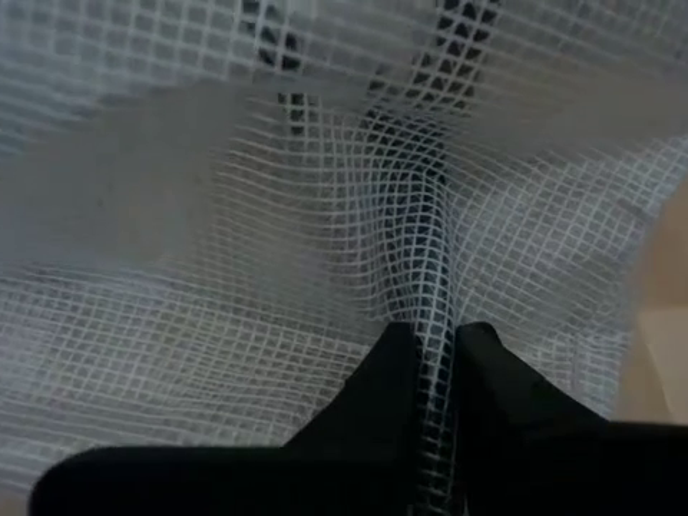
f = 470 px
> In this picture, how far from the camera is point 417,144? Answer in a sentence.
Point 417,144 is at a depth of 12.5 cm.
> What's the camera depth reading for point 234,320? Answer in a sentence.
The camera is separated from point 234,320 by 13.8 cm.
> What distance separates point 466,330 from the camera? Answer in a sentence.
Point 466,330 sits 9.4 cm from the camera.
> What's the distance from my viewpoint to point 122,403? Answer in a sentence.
Along the camera's viewing axis, point 122,403 is 12.8 cm out.
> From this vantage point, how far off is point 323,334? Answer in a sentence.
The depth of point 323,334 is 13.5 cm.
